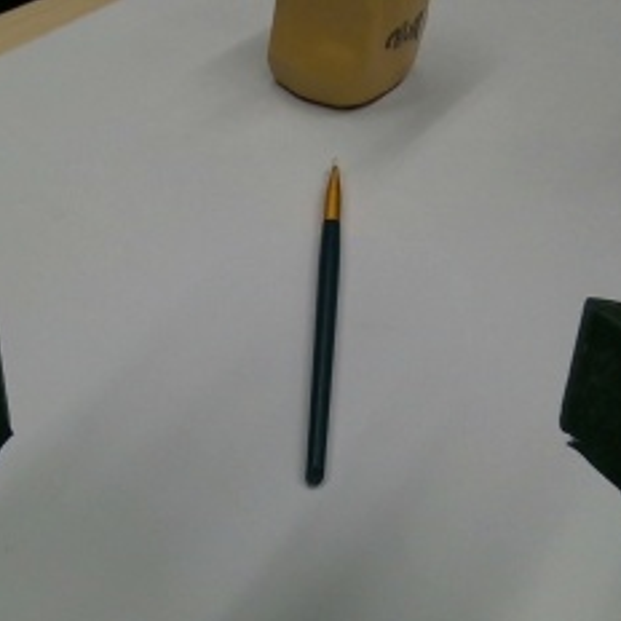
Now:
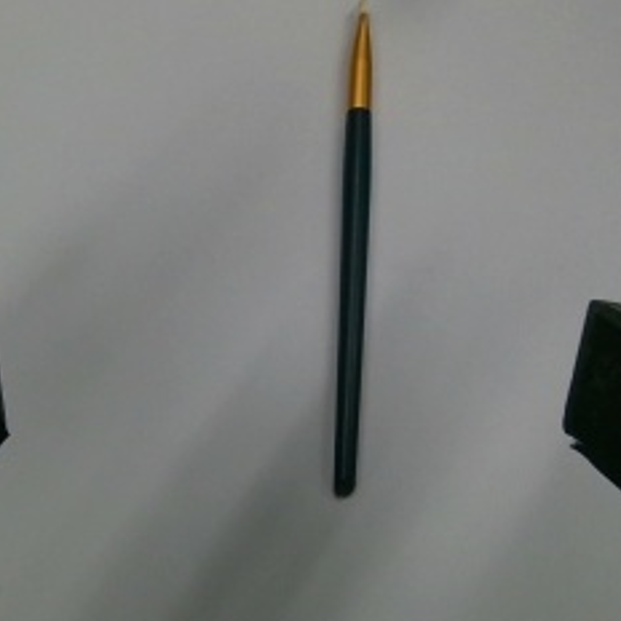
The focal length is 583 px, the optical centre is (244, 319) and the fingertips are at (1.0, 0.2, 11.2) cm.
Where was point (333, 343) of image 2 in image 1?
[306, 372]
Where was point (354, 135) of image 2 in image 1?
[327, 237]
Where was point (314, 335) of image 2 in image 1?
[290, 367]
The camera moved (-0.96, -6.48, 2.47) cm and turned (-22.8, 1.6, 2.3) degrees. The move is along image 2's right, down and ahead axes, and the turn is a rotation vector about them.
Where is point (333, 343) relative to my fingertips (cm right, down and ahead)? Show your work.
In image 1: (306, 372)
Lens distortion: small
Without the rotation = (306, 372) rotated by (22.8, -1.6, -2.3) degrees = (289, 132)
Parallax in y = 132 − 343 = -211 px
Pixels from centre = 132 − 319 = -187 px
Depth = (focal length × move down − pixels from centre × move ahead) ÷ parallax = (583 × (-6.48) − (-187) × 2.47) ÷ (-211) = (-3777.84 − (-461.89)) ÷ (-211) = -3315.95 ÷ (-211) = 15.7 cm
Right of the camera = (x − centre x) × depth ÷ focal length = (333 − 244) × 15.7 ÷ 583 = 2.4 cm
Down from the camera = (y − centre y) × depth ÷ focal length = (343 − 319) × 15.7 ÷ 583 = 0.6 cm
Offset = (right, down, depth) − fingertips = (2.4, 0.6, 15.7) − (1.0, 0.2, 11.2) = (1.4, 0.4, 4.5) cm
Would closing now pinch that exact spot? no
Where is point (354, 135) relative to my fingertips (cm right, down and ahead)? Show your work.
In image 1: (327, 237)
Lens distortion: small
Without the rotation = (327, 237) rotated by (22.8, -1.6, -2.3) degrees = (313, -31)
Parallax in y = -31 − 135 = -166 px
Pixels from centre = -31 − 319 = -350 px
Depth = (focal length × move down − pixels from centre × move ahead) ÷ parallax = (583 × (-6.48) − (-350) × 2.47) ÷ (-166) = (-3777.84 − (-864.5)) ÷ (-166) = -2913.34 ÷ (-166) = 17.6 cm
Right of the camera = (x − centre x) × depth ÷ focal length = (354 − 244) × 17.6 ÷ 583 = 3.3 cm
Down from the camera = (y − centre y) × depth ÷ focal length = (135 − 319) × 17.6 ÷ 583 = -5.6 cm
Offset = (right, down, depth) − fingertips = (3.3, -5.6, 17.6) − (1.0, 0.2, 11.2) = (2.3, -5.8, 6.4) cm
Would closing now pinch that exact spot? no
